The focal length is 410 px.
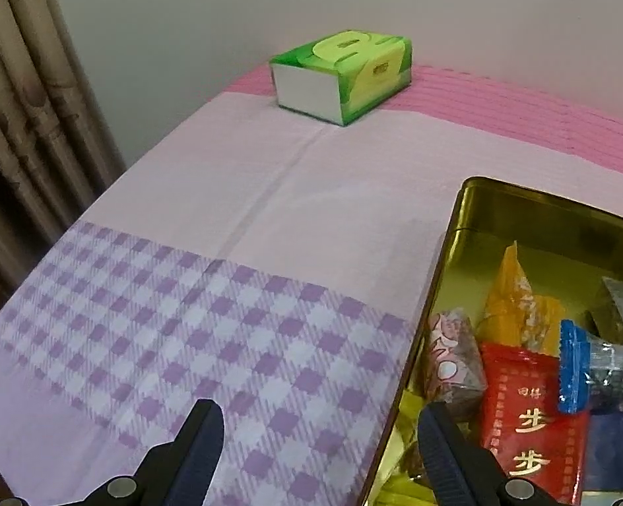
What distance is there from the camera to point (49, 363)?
0.237m

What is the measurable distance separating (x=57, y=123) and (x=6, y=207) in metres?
0.220

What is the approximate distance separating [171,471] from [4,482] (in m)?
0.242

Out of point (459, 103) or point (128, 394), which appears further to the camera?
point (459, 103)

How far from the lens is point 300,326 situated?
234 millimetres

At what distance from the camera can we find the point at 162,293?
267mm

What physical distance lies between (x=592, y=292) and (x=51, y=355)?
1.257 ft

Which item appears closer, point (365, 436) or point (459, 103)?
point (365, 436)

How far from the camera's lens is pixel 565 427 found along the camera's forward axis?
5.50 inches

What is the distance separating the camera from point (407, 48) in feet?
1.334

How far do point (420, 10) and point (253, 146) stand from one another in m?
0.288

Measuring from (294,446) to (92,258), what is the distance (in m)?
0.231

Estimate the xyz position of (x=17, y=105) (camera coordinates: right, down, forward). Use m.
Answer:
(-0.622, -0.336, 0.659)

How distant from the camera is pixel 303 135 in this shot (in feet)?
1.258

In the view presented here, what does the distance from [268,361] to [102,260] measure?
0.575 feet

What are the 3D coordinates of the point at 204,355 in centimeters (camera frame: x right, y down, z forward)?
(-6.4, 6.0, 23.0)

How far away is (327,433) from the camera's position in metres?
0.190

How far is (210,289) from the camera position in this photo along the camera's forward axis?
0.865 ft

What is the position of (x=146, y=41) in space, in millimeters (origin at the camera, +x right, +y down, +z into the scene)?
(-308, -407, 649)

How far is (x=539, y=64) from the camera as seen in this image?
0.408m

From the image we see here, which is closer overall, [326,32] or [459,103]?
[459,103]

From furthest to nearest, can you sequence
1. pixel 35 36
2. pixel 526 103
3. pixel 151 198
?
pixel 35 36 → pixel 526 103 → pixel 151 198

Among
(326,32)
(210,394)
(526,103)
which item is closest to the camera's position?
(210,394)
